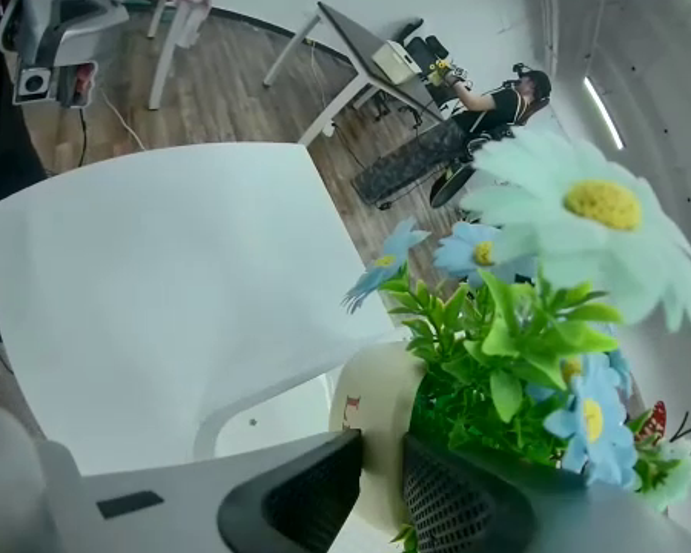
What's the range from the camera to the point at (247, 198)?

403 millimetres.

Determine whether the point at (244, 114) is positioned farther from the camera than the point at (224, 263). Reply YES or NO.

YES.

What's the camera's distance to the point at (197, 324)?

298 millimetres.

The point at (381, 129) — depth?

2592 millimetres.

how far is the point at (247, 198) from the point at (260, 286) in real life

159 millimetres.

Based on this photo, what's the distance between the point at (197, 324) and the point at (180, 271)?

79 millimetres.

